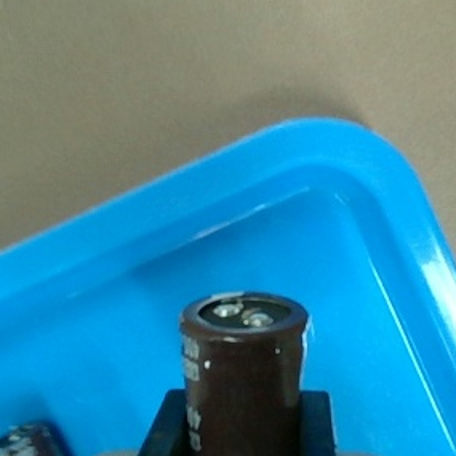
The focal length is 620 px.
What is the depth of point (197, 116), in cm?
22.5
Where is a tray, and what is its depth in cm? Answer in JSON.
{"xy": [309, 212], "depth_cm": 22.4}
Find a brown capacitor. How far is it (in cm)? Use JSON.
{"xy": [242, 336], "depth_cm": 13.1}
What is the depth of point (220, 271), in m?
0.228
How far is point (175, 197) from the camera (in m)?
0.196
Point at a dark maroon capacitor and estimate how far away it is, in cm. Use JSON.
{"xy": [29, 448], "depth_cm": 21.7}
